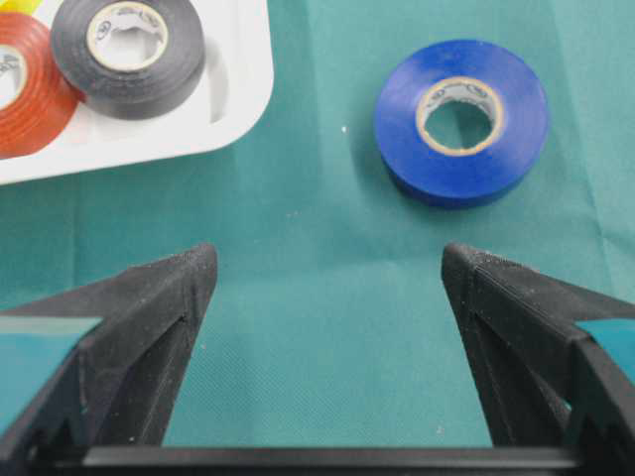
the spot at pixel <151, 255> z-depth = 0.301 m.
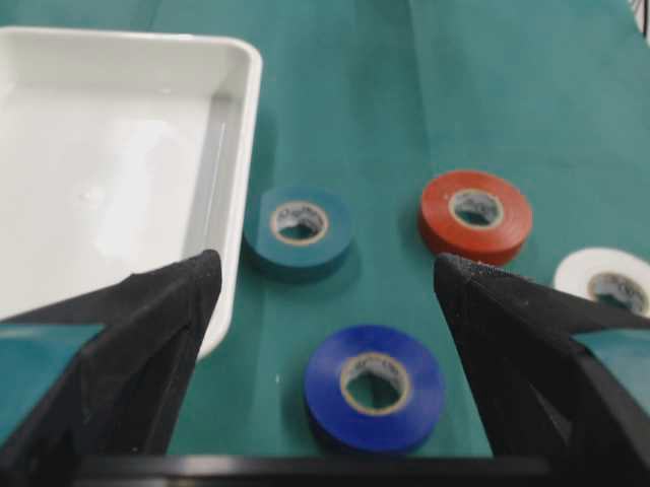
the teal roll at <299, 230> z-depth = 0.432 m.
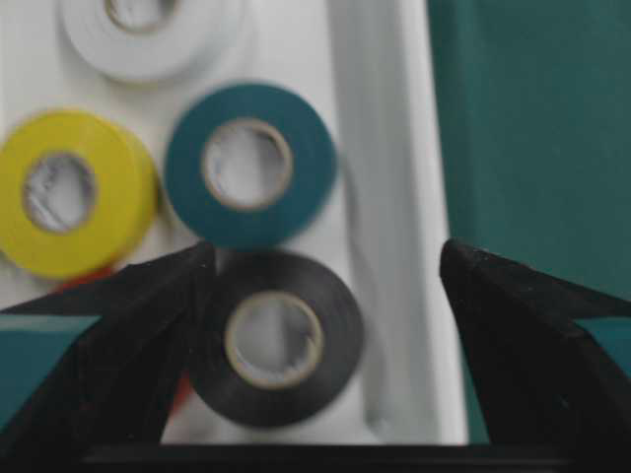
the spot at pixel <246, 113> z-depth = 0.258 m.
